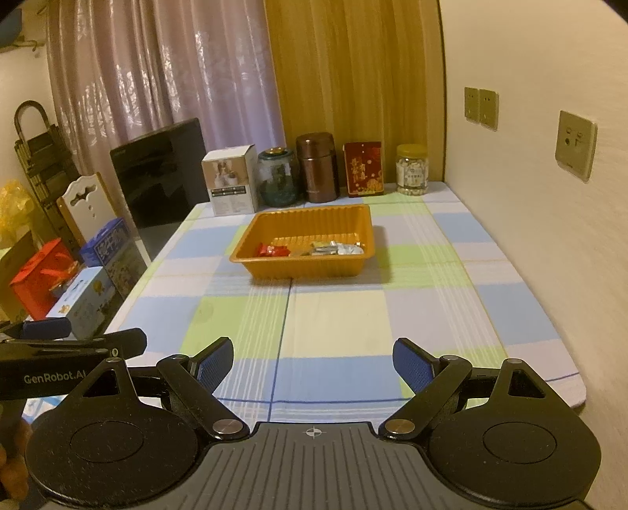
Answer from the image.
<question>What does the orange plastic tray at column 295, row 229 measure across? Use a full sentence.</question>
<answer>The breadth of the orange plastic tray at column 295, row 229 is about 27.3 cm.</answer>
<question>What is the depth value of the orange plastic tray at column 295, row 229? Use a full sentence.</question>
<answer>The orange plastic tray at column 295, row 229 sits 70.0 cm from the camera.</answer>
<question>From where this photo was taken, how far away is the white box at column 227, row 169? Use a full sentence.</question>
<answer>Relative to the camera, the white box at column 227, row 169 sits at a depth of 76.3 cm.</answer>
